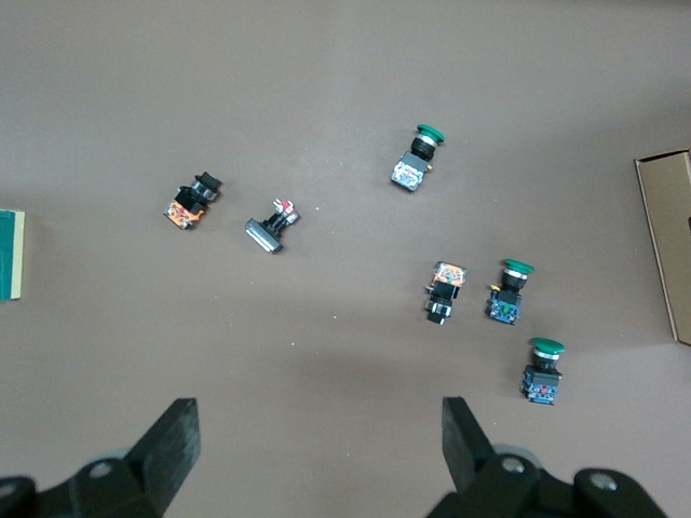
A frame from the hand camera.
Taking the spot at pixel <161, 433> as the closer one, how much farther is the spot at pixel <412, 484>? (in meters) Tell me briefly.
The spot at pixel <412, 484> sits 0.443 meters further back.

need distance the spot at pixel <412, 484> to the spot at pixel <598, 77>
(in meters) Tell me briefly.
Best guess: 0.586 meters.

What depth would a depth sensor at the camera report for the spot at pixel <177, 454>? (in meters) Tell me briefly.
0.132 meters or so.

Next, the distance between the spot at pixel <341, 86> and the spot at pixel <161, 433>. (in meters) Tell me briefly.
It comes to 0.501 meters.

